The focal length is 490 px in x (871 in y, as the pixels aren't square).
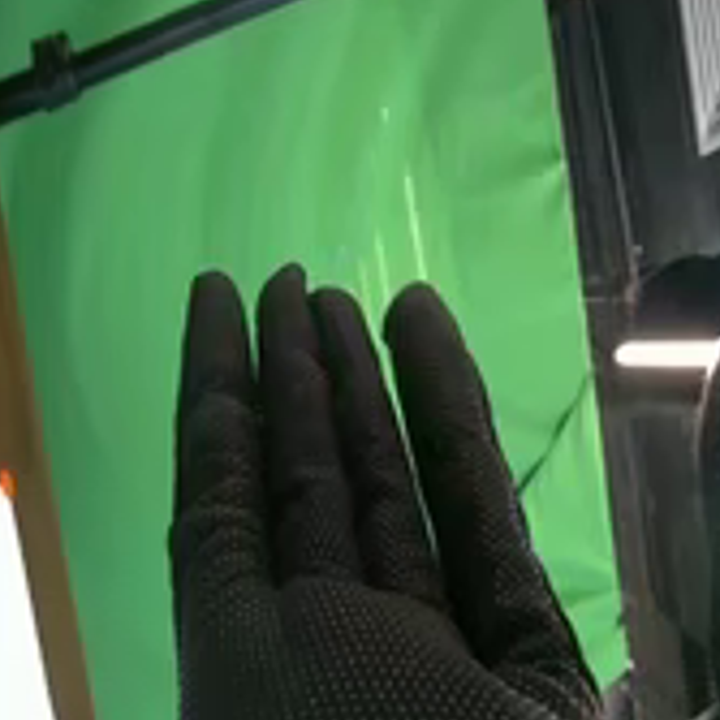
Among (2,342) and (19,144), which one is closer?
(2,342)

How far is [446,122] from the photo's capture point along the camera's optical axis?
55.26 inches

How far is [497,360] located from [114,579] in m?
1.108

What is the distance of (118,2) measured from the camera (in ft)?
4.046

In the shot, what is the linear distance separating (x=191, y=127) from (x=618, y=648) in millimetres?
1445

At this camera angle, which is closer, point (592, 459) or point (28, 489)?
point (28, 489)

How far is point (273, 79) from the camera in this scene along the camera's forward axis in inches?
52.07

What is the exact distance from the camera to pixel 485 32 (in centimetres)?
140.9

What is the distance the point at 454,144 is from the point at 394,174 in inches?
7.31

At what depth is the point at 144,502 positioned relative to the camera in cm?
132.7

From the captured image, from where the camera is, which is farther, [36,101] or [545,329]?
[545,329]

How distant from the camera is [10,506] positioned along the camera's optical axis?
1.277 feet

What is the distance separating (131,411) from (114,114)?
0.440 m

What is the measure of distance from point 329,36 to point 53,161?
743 mm

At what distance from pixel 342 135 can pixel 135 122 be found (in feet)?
1.778

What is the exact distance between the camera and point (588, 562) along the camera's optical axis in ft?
4.529

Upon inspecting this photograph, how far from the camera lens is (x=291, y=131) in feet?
4.404

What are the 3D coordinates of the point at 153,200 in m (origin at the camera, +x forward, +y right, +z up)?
(1.311, -0.548, 0.237)

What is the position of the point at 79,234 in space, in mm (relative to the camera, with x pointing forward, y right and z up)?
(1304, -738, 185)

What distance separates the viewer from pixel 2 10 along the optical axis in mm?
1210

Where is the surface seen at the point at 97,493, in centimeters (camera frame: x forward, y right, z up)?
(132.1, -70.6, -20.3)
